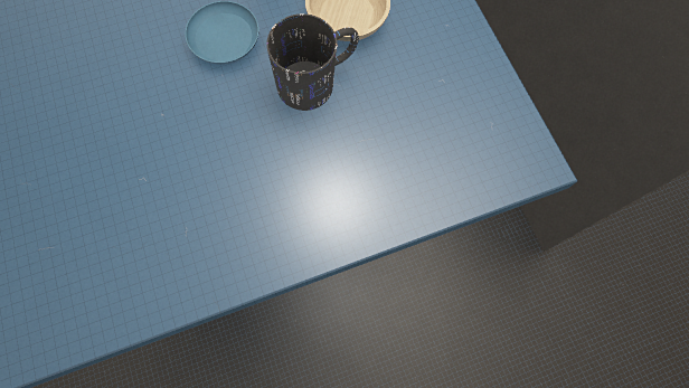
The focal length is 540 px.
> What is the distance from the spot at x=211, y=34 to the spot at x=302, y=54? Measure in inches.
5 inches
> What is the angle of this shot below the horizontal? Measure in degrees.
72 degrees
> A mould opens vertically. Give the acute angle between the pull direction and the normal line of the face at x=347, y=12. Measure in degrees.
0 degrees
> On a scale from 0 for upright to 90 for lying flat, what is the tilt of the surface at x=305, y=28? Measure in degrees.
2 degrees
